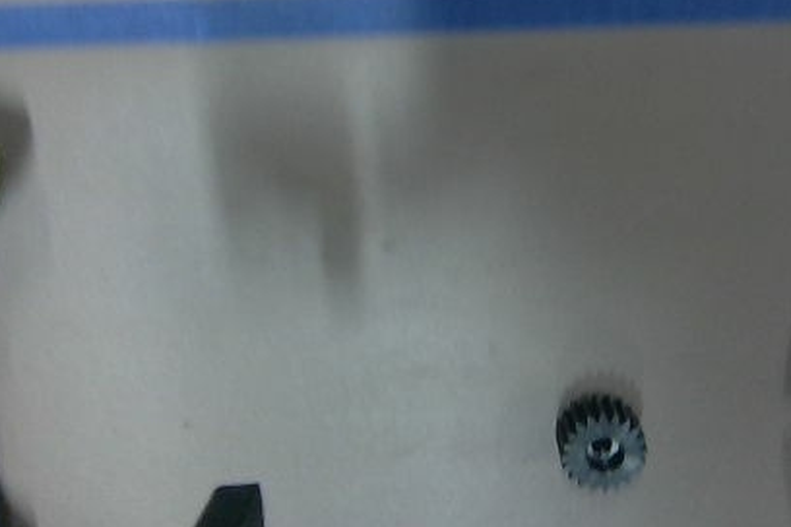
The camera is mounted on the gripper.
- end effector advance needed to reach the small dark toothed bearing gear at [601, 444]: 0.065 m
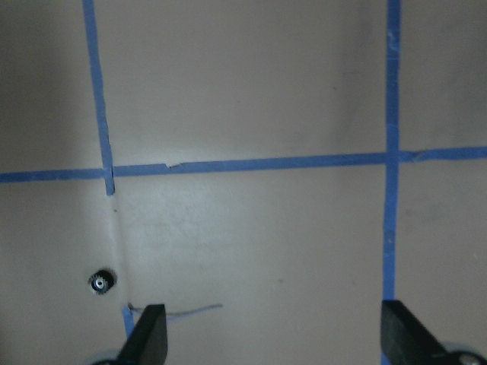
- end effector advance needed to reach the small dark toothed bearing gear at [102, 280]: 0.174 m
